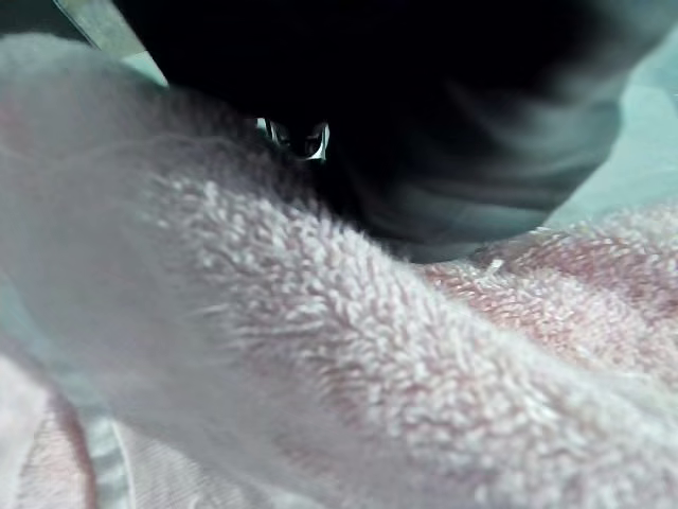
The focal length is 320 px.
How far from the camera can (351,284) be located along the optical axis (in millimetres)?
90

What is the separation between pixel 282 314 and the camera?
94mm

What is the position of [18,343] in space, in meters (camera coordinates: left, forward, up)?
(0.131, 0.126, -0.030)

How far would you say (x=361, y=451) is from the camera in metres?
0.096

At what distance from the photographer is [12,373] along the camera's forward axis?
0.132 m

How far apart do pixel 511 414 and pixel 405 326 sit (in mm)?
34

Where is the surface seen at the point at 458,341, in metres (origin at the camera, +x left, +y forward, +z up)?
(-0.030, 0.088, -0.021)

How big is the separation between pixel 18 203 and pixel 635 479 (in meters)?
0.221

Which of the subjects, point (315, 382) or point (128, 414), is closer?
point (315, 382)

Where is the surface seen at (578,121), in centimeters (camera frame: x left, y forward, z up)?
(-4.8, 6.7, 3.0)

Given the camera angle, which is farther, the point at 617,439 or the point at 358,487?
the point at 358,487

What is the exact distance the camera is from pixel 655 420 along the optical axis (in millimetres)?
80

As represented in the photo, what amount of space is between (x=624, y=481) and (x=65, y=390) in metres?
0.170

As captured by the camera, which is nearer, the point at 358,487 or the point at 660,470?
the point at 660,470

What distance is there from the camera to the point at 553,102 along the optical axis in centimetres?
6.0

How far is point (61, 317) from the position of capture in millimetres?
131

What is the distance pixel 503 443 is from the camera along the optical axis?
80 mm

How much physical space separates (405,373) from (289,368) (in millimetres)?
35

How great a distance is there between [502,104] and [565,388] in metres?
0.072

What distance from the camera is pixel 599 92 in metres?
0.060

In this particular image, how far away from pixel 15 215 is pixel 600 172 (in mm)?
221
